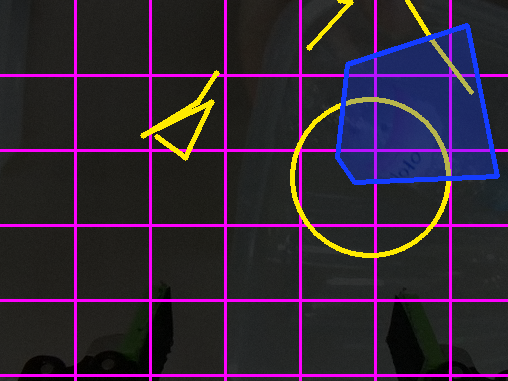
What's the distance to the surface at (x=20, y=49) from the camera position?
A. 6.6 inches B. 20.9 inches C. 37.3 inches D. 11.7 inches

D

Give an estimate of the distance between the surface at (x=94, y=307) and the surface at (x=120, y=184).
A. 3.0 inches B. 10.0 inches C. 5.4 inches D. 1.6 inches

C

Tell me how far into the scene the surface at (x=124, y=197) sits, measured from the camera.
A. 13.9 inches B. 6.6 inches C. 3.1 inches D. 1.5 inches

A

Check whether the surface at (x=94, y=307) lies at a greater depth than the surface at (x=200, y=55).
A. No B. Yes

B

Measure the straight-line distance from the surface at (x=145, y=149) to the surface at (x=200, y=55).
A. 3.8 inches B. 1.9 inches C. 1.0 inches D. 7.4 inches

A

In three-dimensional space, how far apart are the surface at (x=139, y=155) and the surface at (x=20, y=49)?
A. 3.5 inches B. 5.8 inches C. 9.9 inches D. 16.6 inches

B

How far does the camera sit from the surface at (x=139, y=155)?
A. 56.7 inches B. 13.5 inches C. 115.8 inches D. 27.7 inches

B

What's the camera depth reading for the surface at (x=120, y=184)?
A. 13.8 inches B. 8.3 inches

A

